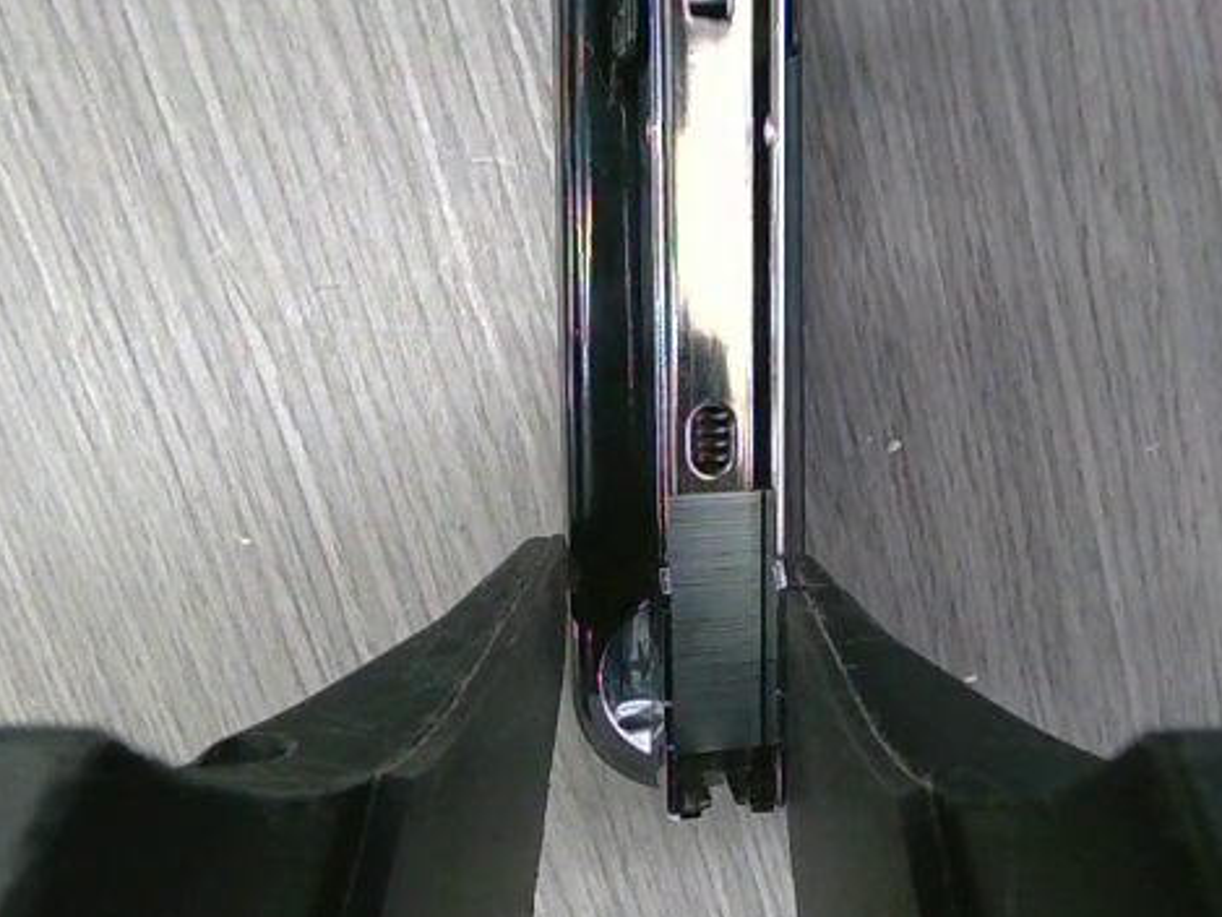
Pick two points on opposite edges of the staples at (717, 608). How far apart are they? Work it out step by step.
Real size ≈ 3.7 cm
Edge pixels: (717, 493), (717, 751)
Apparent size = 751 - 493 = 258 px
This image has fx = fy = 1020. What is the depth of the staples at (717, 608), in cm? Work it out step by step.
Distance from the camera = focal length * real size / apparent size = 1020 * 3.7 / 258 = 14.6 cm
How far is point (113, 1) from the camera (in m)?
0.147
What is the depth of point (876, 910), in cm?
6.9
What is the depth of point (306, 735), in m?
0.079
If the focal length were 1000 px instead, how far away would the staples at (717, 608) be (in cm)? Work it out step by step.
Distance from the camera = focal length * real size / apparent size = 1000 * 3.7 / 258 = 14.3 cm
